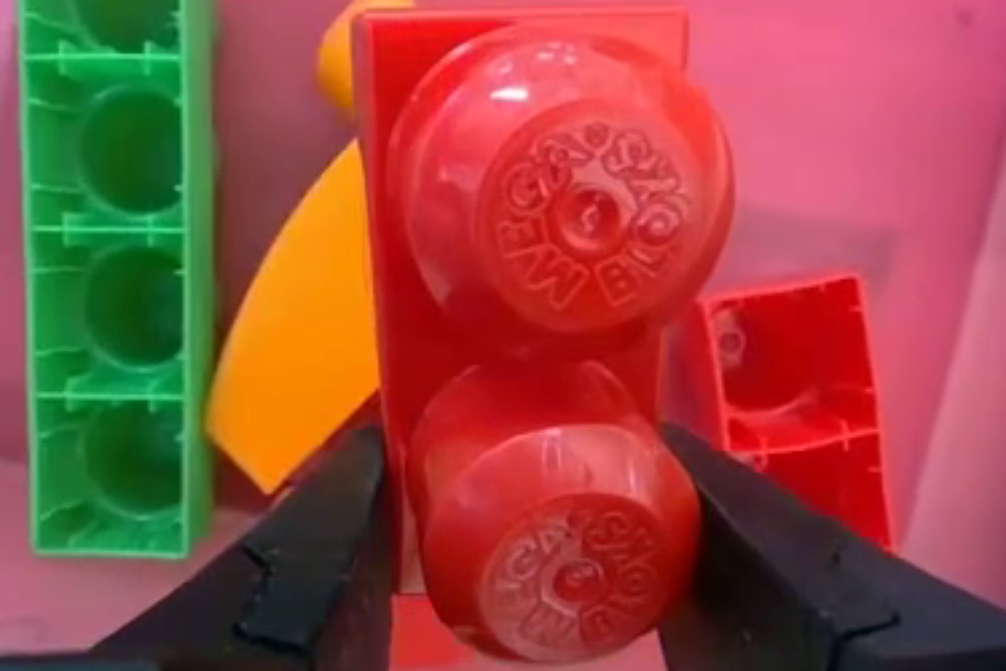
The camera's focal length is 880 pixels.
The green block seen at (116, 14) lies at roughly 17 centimetres from the camera.
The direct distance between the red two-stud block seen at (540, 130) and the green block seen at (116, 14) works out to 13 centimetres.
